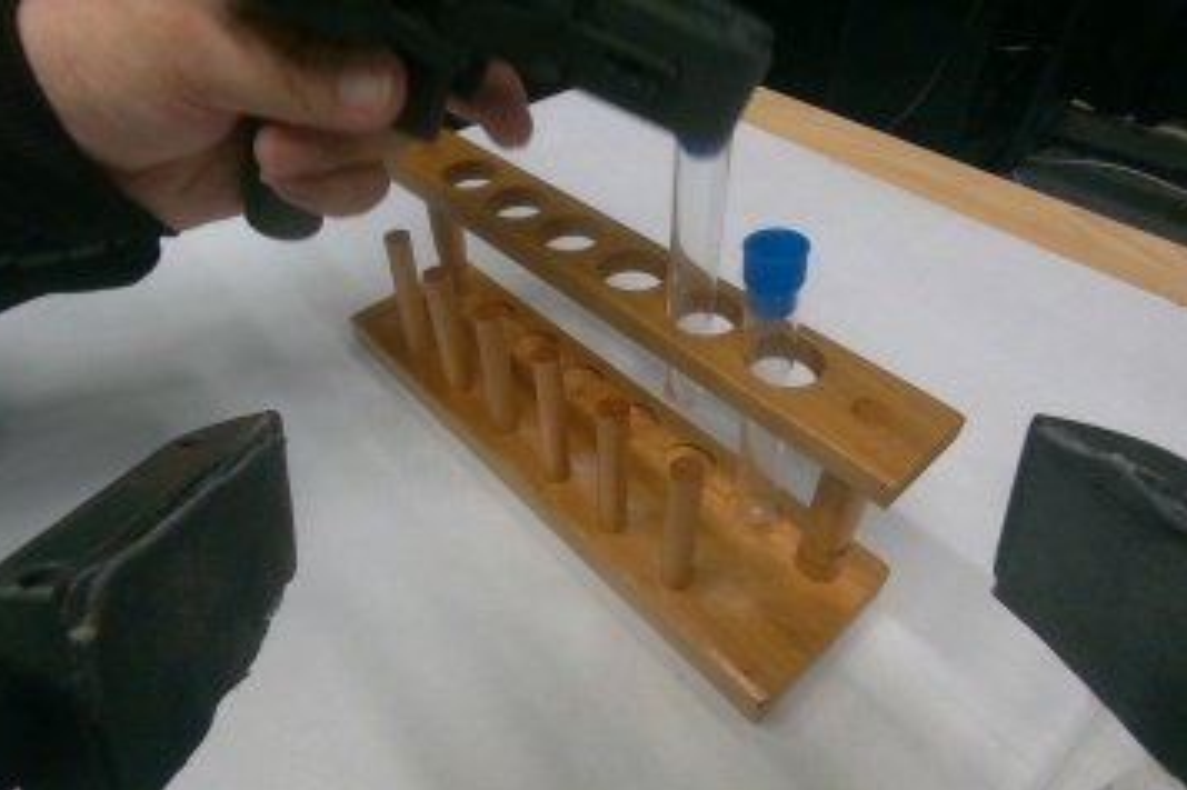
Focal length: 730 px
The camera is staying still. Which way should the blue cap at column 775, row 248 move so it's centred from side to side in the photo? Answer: Left.
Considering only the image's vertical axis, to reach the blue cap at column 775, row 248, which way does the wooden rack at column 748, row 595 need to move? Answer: Up.
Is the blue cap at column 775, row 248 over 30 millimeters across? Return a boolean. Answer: False
